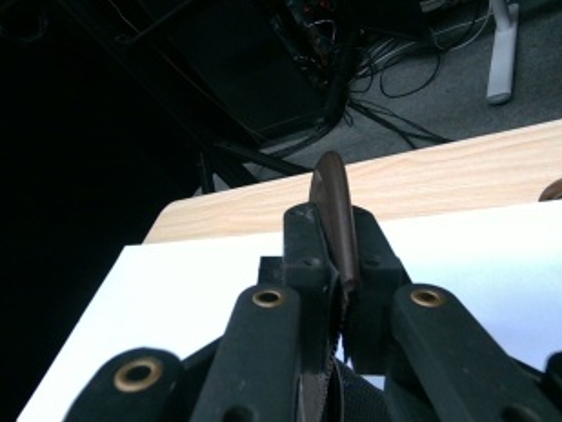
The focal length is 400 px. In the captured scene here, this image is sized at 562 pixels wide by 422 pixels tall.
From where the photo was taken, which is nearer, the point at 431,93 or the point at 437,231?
the point at 437,231

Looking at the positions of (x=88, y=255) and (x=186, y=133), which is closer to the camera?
(x=88, y=255)

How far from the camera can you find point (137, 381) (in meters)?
0.056

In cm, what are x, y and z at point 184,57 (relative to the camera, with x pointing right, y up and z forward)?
(-35.5, 56.8, 146.5)

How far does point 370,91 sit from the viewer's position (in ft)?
5.497

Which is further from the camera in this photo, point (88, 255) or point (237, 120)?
point (237, 120)

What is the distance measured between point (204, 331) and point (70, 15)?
120.5cm

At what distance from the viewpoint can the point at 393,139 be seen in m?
1.403

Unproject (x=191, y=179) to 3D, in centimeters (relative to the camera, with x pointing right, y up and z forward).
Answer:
(-36.9, 13.3, 165.4)

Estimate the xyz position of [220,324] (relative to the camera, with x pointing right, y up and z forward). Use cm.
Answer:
(-5.5, -10.4, 36.4)

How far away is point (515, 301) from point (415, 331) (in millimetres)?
199

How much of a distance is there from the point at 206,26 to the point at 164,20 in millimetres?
292

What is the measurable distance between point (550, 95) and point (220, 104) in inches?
42.49

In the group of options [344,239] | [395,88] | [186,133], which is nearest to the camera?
[344,239]

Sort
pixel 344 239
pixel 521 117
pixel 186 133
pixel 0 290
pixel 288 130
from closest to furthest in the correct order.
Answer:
1. pixel 344 239
2. pixel 0 290
3. pixel 521 117
4. pixel 186 133
5. pixel 288 130

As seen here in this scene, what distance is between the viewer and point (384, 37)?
1891mm

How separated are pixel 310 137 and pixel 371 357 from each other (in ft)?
5.356

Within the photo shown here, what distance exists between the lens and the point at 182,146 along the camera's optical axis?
5.361 feet

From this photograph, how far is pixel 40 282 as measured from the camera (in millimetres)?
1135

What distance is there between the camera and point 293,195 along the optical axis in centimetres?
45.3

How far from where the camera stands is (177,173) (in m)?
1.592

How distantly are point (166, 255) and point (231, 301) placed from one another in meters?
0.161

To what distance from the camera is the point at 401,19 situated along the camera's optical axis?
1593 millimetres
